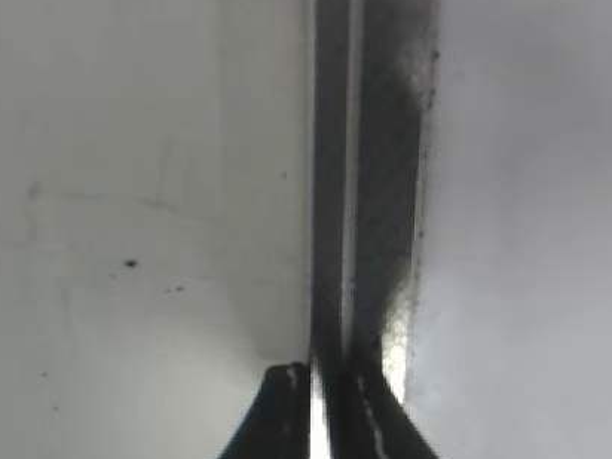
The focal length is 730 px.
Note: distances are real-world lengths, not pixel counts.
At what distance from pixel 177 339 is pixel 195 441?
0.02 meters

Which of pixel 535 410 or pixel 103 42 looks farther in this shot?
pixel 535 410

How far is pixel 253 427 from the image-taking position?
3.76 inches

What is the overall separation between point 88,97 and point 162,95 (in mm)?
10

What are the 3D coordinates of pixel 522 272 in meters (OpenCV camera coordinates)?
(0.032, 0.006, 0.108)

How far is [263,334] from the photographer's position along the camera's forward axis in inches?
4.54

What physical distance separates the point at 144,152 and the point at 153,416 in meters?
0.04

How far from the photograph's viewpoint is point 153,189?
0.10m

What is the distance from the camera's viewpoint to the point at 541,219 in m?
0.10

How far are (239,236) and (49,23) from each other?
3.9 cm

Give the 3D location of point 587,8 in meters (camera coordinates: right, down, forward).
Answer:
(0.036, -0.028, 0.095)

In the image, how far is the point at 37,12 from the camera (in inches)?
3.73

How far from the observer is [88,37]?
0.10 meters

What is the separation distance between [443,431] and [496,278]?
2.9 cm

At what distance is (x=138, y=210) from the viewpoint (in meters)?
0.11

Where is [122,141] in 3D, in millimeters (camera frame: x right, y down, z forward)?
(-26, -12, 102)

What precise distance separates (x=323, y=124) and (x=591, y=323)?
2.03 inches

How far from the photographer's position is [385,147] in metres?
0.10

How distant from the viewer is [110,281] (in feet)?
0.36
